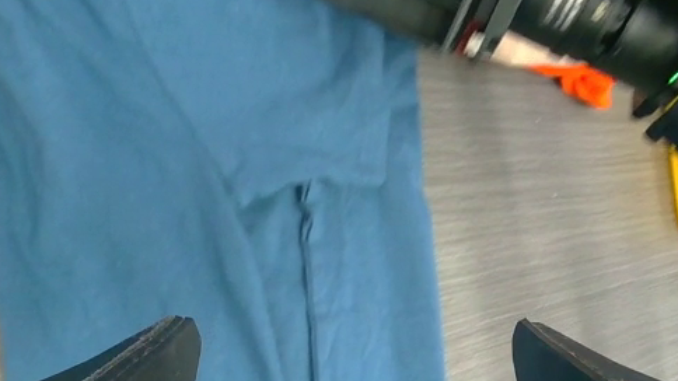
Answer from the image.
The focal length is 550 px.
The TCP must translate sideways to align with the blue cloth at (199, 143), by 0.083 meters to the left.
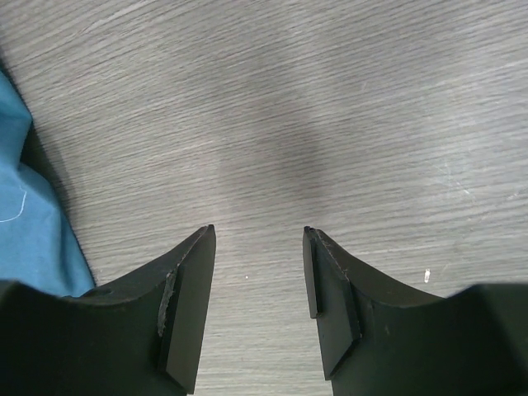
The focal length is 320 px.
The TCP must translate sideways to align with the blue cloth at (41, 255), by 0.165 meters to the left.
